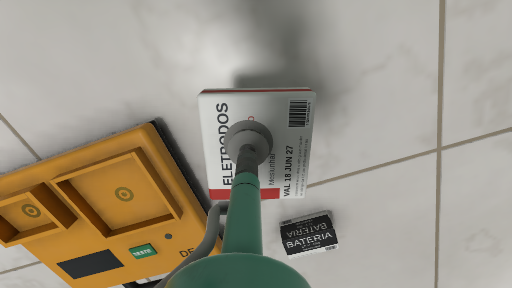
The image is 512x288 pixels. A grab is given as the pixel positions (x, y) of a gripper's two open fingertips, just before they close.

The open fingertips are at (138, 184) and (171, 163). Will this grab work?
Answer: Yes

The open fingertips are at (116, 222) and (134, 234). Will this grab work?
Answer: No

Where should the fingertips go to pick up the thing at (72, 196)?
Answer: [[84, 151], [104, 176]]

